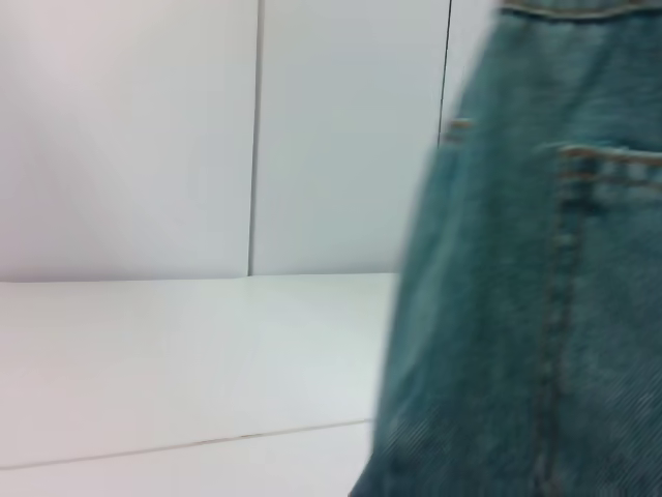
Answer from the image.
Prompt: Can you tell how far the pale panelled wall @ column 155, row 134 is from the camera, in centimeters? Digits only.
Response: 98.1

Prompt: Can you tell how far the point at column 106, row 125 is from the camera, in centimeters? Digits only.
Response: 95.0

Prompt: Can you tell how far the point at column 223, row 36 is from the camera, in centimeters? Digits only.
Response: 100.2

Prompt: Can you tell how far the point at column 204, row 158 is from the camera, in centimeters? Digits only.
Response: 101.7

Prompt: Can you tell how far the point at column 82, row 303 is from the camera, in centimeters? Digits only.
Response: 81.8

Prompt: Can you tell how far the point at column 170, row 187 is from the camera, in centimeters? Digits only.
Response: 100.2

